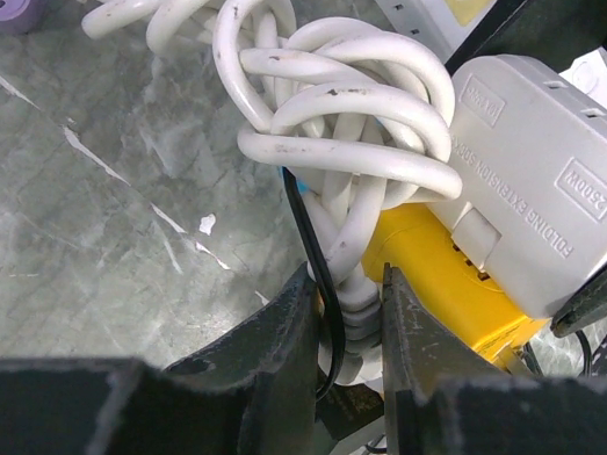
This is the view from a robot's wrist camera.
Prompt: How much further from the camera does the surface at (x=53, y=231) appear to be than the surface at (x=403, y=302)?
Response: Roughly 9.4 cm farther from the camera.

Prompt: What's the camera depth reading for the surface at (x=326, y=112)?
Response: It's 12.0 cm away.

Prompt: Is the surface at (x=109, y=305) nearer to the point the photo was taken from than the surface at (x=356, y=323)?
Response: no

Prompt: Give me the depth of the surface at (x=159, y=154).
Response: 20.9 cm, roughly.

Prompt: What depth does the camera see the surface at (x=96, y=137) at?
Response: 20.1 cm.

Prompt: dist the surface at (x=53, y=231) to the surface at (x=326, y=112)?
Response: approx 13.1 cm

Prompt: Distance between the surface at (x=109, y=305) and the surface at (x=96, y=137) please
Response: approx 6.6 cm

